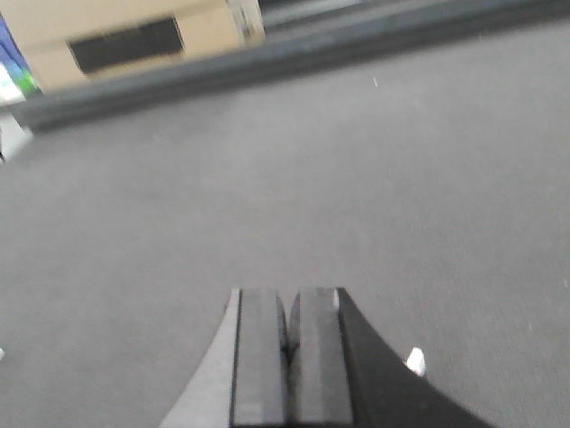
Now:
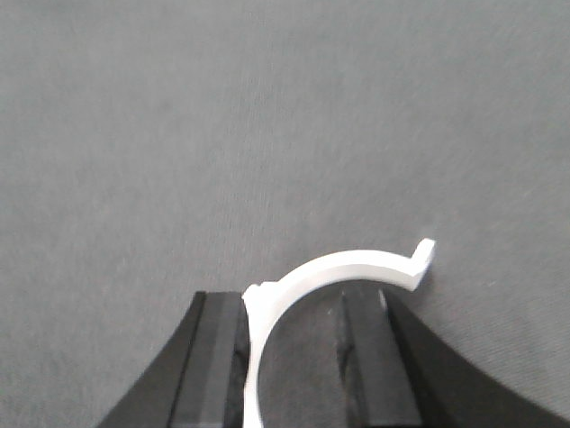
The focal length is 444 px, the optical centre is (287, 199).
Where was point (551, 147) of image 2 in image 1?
[508, 286]
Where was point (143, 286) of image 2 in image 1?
hidden
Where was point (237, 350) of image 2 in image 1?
on the gripper
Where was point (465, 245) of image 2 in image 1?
[451, 357]
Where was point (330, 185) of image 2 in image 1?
hidden
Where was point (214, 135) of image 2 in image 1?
[268, 283]
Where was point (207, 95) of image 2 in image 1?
[262, 255]
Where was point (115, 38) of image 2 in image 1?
[196, 218]
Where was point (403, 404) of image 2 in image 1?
on the gripper
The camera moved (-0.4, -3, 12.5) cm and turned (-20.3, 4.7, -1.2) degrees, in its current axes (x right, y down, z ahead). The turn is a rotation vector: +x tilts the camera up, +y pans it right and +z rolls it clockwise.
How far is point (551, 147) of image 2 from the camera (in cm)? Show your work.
Same point in image 1: (508, 286)
Lens distortion: small
Without the rotation = (508, 286) rotated by (20.3, -4.7, 1.2) degrees = (462, 131)
Shift in x = 462 - 551 = -89 px
Pixels from centre = 462 - 287 = 175 px
Depth = (focal length × move right - pixels from centre × move ahead) / shift = (444 × (-0.4) - 175 × 12.5) / (-89) = (-177.6 - 2187.5) / (-89) = -2365.1 / (-89) = 26.6 cm
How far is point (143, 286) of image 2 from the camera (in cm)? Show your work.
Same point in image 1: hidden, so can't triangulate
Depth ≈ 26.7 cm
